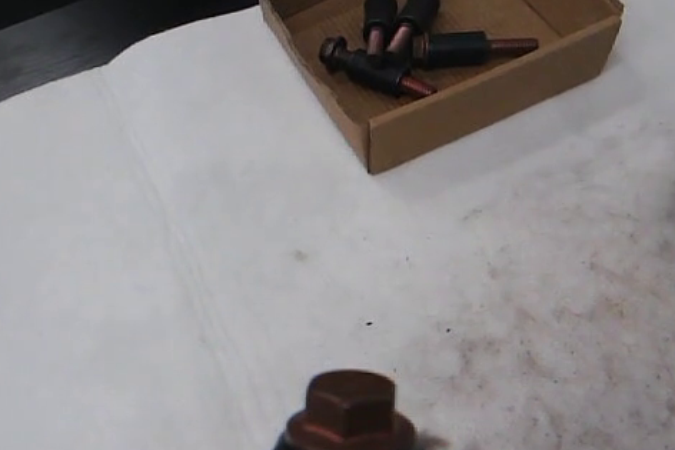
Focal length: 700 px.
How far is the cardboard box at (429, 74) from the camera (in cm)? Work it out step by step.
True size ≈ 16.8 cm
Endpoints: (302, 74), (598, 74)
Size in the image = 598 - 302 = 296 px
Depth = focal length × true size / size in the image = 700 × 16.8 / 296 = 39.7 cm
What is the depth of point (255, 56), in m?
0.443
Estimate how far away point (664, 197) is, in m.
0.364
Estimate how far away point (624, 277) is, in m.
0.342
